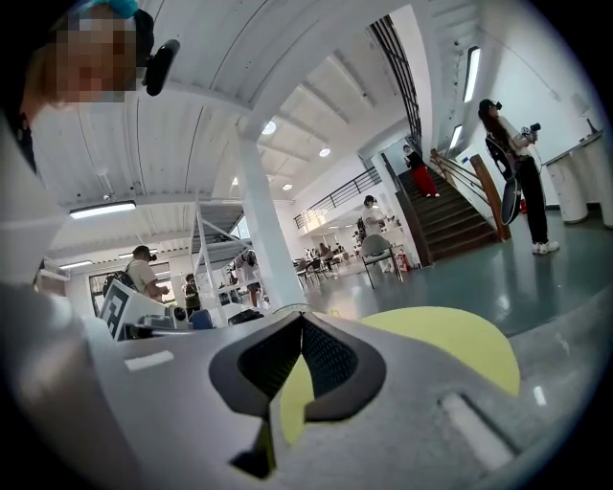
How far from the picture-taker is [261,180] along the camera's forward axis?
141.1cm

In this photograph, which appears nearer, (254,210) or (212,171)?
(254,210)

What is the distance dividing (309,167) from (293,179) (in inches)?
49.54

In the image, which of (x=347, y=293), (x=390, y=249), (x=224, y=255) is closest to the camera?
(x=224, y=255)

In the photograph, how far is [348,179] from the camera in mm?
6477

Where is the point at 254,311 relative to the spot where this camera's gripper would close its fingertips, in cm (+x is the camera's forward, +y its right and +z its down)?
(119.3, -48.8, 63.3)

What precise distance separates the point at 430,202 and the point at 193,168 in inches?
189.88

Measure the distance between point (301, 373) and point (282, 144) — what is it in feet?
23.59

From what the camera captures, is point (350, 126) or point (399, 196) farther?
point (350, 126)

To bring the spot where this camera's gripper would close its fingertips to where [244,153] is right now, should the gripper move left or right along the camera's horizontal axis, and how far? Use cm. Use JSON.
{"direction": "left", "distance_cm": 65.0}

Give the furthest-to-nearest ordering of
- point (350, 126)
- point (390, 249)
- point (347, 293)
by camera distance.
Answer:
point (350, 126) > point (347, 293) > point (390, 249)

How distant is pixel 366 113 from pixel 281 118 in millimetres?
3800

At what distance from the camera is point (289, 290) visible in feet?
4.02

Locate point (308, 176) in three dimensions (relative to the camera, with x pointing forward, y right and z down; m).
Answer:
(7.726, 0.226, -3.649)

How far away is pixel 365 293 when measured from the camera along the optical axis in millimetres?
2028

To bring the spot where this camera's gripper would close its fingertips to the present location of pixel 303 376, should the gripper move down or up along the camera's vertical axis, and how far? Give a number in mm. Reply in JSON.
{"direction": "down", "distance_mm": 343}

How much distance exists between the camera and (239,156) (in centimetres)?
134.7

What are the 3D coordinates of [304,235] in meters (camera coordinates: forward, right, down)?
(7.759, -0.042, -0.306)

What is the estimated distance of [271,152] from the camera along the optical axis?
19.283 feet

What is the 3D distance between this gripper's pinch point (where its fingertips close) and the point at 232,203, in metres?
1.58

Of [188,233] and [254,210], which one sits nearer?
[254,210]

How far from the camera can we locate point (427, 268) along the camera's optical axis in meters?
1.79

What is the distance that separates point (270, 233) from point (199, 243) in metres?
1.52

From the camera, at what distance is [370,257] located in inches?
87.35

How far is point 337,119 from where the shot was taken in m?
5.11

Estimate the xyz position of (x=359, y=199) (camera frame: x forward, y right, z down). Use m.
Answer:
(6.089, 2.433, -1.872)

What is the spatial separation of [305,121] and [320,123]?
742mm
